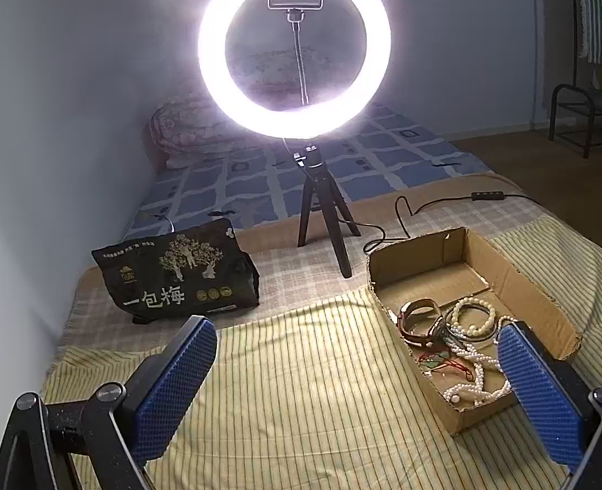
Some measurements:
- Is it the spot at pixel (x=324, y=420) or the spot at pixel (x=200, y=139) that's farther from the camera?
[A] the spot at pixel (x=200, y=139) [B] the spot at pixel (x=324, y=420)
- A
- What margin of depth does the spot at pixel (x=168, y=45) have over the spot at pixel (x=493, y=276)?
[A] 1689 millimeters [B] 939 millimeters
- B
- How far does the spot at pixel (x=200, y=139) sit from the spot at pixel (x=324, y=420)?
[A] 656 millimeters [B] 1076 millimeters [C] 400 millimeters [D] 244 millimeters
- B
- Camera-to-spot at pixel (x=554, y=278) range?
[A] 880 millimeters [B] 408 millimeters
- B
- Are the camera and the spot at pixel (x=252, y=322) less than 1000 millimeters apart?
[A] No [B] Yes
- B
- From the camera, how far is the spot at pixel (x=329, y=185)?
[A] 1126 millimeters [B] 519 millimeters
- B
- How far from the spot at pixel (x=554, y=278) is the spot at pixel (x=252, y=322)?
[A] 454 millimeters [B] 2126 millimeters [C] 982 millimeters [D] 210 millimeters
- A
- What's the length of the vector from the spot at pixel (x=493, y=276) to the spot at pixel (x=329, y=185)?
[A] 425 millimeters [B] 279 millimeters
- B
